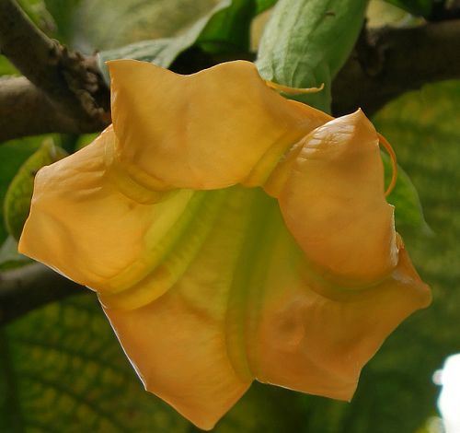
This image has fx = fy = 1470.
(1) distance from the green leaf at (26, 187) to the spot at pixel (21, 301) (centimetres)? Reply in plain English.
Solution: Estimated: 5.3 centimeters.
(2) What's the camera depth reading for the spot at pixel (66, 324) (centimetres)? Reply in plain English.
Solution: About 71.3 centimeters from the camera.
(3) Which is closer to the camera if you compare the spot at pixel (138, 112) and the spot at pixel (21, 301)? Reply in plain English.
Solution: It's the spot at pixel (138, 112).
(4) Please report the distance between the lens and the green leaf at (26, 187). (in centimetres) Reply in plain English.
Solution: 61.8 centimeters or so.
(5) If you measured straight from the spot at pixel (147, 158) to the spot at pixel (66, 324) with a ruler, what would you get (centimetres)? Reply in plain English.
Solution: It's about 29.4 centimeters.
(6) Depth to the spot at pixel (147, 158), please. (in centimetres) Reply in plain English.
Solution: I'd estimate 43.2 centimeters.
